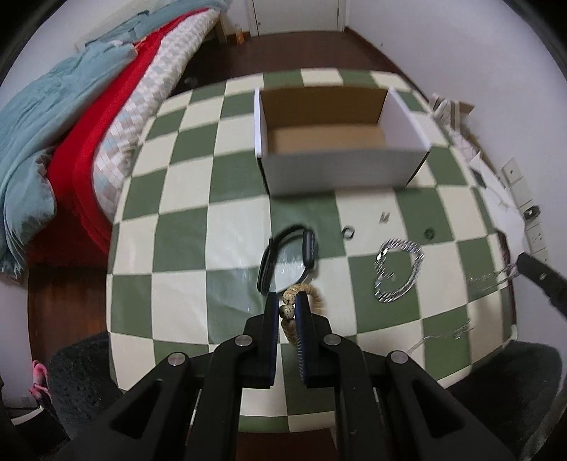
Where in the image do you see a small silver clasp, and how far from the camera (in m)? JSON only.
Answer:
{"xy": [384, 217], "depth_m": 0.230}

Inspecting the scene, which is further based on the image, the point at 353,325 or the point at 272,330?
the point at 353,325

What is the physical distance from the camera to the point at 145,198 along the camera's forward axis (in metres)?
0.264

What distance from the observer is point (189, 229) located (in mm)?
241

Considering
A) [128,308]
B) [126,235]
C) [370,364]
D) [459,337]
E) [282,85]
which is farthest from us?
[282,85]

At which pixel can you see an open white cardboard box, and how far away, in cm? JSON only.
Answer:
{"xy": [336, 170], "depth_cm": 20.9}

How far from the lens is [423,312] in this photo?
0.192 metres

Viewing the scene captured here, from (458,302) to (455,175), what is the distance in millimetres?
190

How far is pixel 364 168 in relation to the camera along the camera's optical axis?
0.680ft

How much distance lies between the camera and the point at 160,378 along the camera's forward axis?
0.158ft

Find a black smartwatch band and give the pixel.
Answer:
(287, 255)

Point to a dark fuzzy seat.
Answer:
[81,372]

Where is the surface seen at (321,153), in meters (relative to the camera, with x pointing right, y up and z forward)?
(0.033, 0.078, 0.183)

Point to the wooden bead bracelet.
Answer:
(287,312)

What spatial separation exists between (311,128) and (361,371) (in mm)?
301

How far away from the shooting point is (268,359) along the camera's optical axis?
6.7cm

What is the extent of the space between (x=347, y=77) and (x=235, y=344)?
1.542 feet

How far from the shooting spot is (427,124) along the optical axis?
281mm

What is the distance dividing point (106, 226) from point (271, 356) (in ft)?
1.504

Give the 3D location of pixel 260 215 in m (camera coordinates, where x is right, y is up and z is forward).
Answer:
(-0.028, 0.028, 0.241)

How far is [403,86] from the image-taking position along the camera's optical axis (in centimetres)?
32.2

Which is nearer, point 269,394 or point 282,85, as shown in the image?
point 269,394

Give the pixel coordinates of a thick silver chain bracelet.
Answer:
(398, 271)
